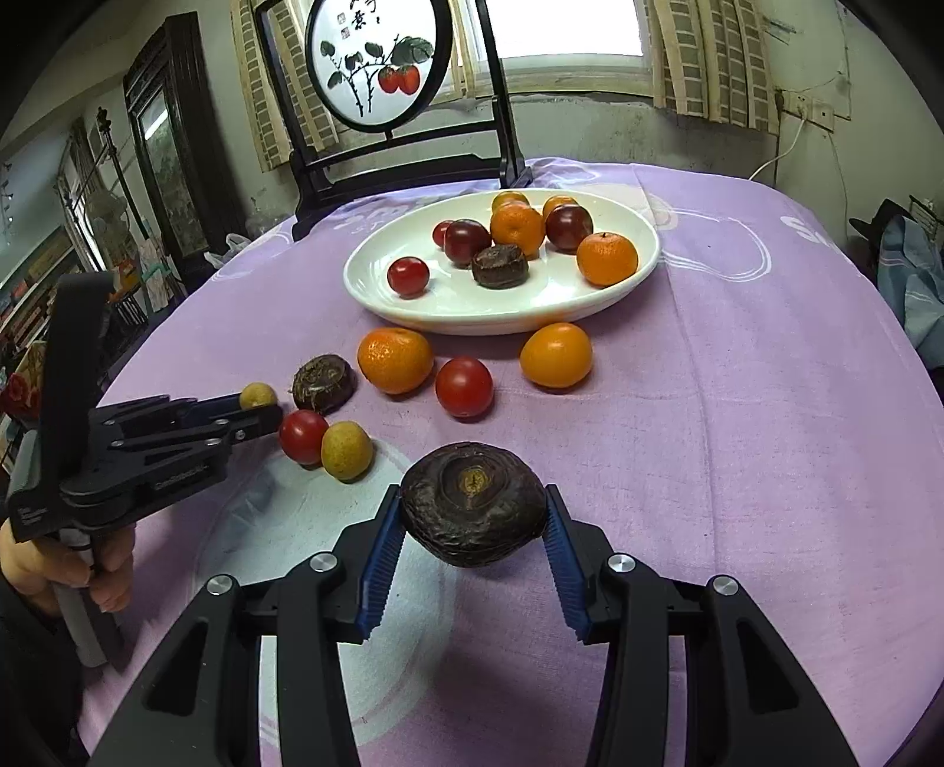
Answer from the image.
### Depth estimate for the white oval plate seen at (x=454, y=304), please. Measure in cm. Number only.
25

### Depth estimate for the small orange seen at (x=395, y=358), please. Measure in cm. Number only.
19

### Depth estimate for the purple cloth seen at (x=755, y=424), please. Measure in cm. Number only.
15

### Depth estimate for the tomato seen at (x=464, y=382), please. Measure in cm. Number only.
18

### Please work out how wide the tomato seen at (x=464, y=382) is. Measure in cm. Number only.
3

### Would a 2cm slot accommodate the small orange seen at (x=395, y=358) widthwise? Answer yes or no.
no

